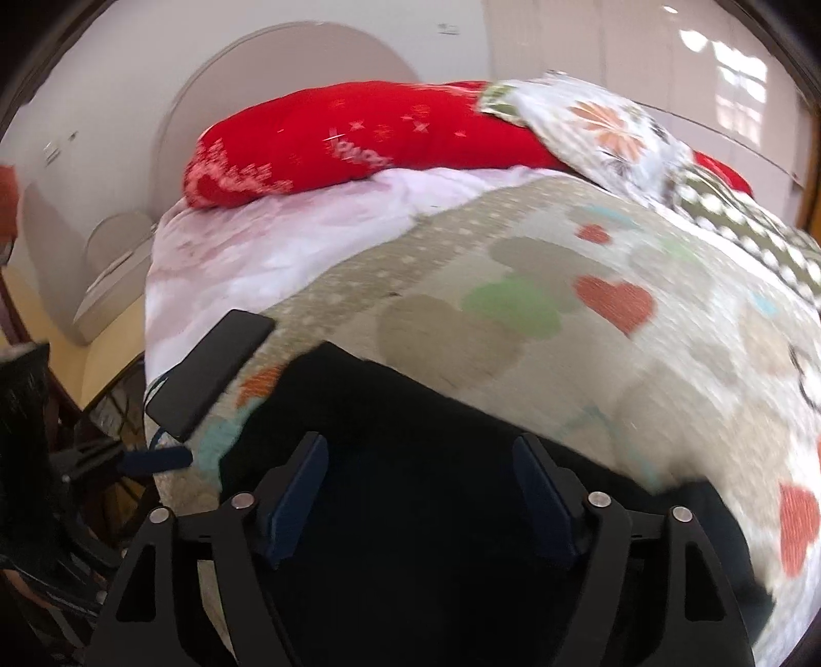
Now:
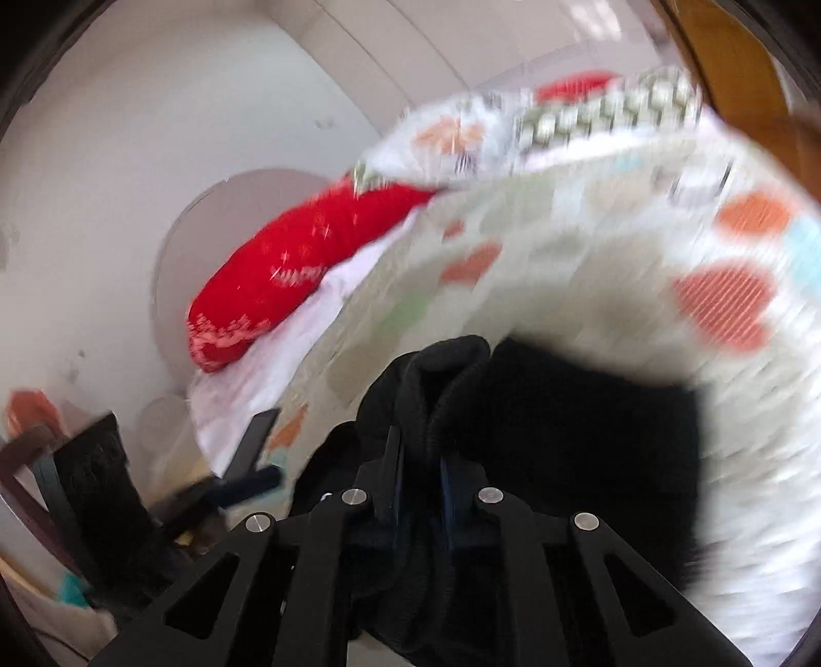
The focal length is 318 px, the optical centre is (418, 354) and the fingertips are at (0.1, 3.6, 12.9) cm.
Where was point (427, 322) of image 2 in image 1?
[563, 345]
